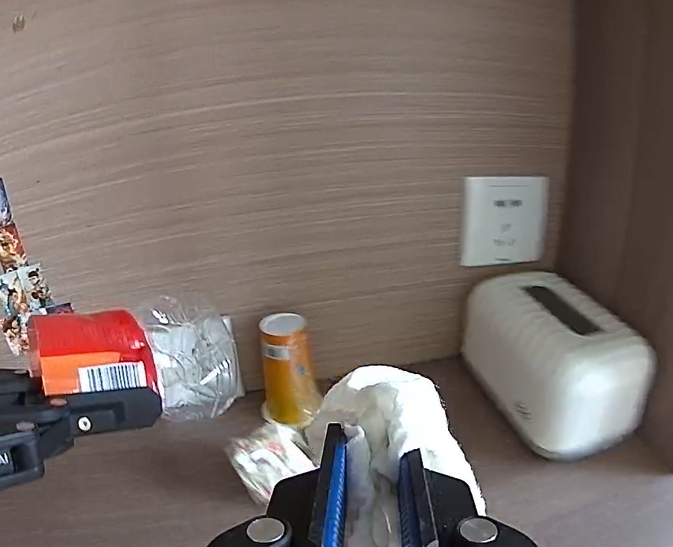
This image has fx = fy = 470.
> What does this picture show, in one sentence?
It shows two robotic grippers handling a white cloth or tissue and a red package in front of a wood-grain wall, with a few household items around them.
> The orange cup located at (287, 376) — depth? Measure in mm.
373
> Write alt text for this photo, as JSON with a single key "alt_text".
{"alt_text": "Two black grippers at work on a wood-toned surface, one at a white cloth or tissue and the other holding a red package, with an orange container and a white slotted box nearby."}
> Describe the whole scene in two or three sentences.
A gripper with blue-lined jaws is at a soft white cloth or tissue on a wood-toned surface, while another black gripper on the left holds a red package with a barcode and a clear plastic end. Behind them are an orange cylindrical container, a crinkled plastic packet and a white ribbed box with a dark slot on top. The wood-grain wall behind has a white plate on it, and some colorful pictures show at the left edge.
